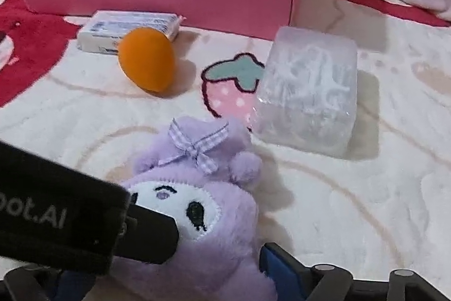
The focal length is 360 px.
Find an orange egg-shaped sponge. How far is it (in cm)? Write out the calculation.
Position in the image: (146, 55)
Edges: (118, 60), (175, 60)
Size in pixels = 175 - 118 = 57 px
Physical size: about 4.0 cm
Distance from the camera = focal length * physical size / size in pixels = 360 * 4.0 / 57 = 25.3 cm
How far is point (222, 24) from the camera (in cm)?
28.7
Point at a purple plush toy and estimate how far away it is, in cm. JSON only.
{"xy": [186, 173], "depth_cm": 14.5}
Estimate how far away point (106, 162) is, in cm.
21.1
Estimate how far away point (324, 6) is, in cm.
30.6
